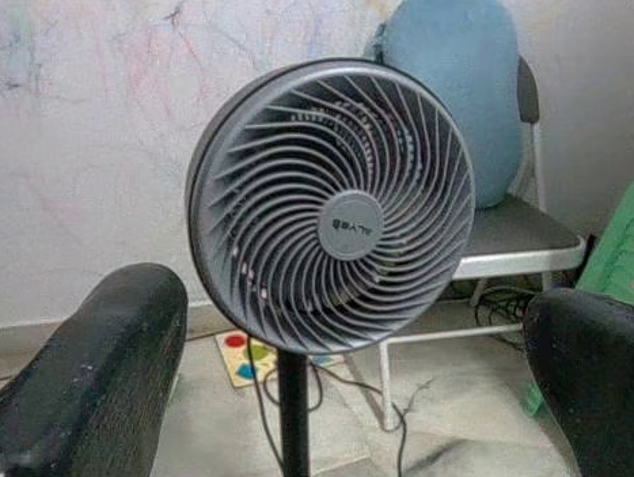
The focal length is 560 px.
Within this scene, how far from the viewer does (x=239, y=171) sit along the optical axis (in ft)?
1.426

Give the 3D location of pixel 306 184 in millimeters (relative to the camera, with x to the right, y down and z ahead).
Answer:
(-9, -44, 456)

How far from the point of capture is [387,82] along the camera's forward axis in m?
0.454

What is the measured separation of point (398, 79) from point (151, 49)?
30.79 inches

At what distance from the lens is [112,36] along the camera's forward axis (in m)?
1.067

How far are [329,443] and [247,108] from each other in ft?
2.675

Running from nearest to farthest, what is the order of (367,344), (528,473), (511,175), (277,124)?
1. (277,124)
2. (367,344)
3. (528,473)
4. (511,175)

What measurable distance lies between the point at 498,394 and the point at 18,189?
1.102 meters

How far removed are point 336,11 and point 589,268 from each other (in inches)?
27.85

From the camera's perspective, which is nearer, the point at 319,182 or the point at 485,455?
the point at 319,182

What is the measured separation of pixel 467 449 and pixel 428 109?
31.71 inches

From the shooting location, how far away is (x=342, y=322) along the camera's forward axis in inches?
20.06

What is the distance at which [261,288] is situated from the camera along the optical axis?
0.472 m

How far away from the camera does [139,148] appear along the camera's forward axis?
3.823ft

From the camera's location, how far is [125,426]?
0.070 meters

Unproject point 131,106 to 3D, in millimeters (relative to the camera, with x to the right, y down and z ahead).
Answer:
(-374, -263, 1128)

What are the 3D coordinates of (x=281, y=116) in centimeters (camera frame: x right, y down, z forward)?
(-2.7, -9.4, 43.3)

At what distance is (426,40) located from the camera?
3.611 ft

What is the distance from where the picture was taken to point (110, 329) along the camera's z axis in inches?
2.82

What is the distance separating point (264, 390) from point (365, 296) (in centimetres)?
74.4

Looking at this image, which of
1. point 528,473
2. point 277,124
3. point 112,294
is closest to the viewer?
point 112,294

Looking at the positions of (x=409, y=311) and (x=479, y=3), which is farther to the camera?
(x=479, y=3)

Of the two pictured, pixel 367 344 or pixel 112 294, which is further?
pixel 367 344
